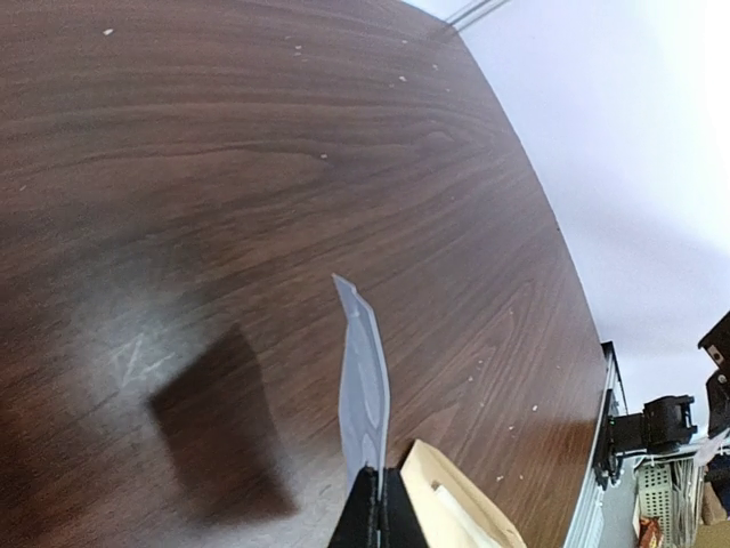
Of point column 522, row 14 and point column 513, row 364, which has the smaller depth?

point column 513, row 364

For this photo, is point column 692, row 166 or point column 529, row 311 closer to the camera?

point column 529, row 311

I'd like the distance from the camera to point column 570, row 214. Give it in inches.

25.1

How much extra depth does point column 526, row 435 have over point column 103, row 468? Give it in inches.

8.7

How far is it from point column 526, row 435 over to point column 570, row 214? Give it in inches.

18.5

